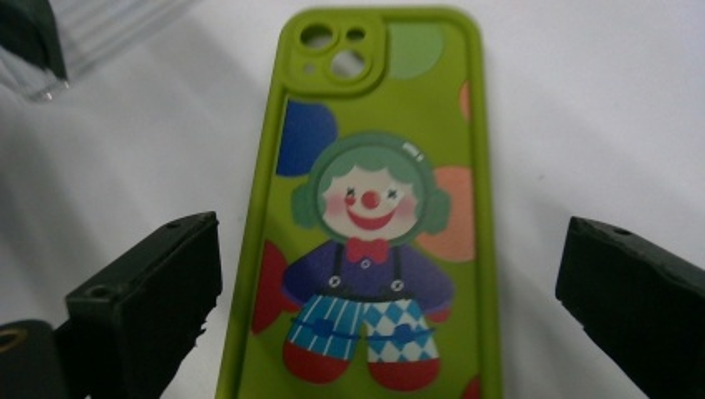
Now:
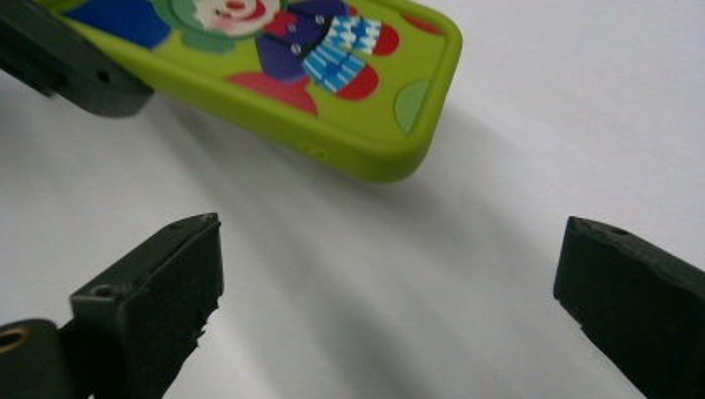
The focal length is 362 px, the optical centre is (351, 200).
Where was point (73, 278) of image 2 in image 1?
out of view
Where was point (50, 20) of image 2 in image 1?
moved
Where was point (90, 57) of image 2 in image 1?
moved
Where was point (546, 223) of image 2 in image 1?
out of view
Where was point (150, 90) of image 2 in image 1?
moved
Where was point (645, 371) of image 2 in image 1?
on the gripper
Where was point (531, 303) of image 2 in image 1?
out of view
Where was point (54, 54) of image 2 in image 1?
moved
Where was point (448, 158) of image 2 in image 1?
hidden
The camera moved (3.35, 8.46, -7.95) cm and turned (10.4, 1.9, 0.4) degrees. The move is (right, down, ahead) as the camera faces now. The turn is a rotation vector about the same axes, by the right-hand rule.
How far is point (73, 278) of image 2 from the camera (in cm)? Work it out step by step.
Same point in image 1: out of view, so can't triangulate
Depth ≈ 15.5 cm
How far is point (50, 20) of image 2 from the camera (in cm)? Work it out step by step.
Same point in image 1: it moved, so can't triangulate
Depth ≈ 9.1 cm
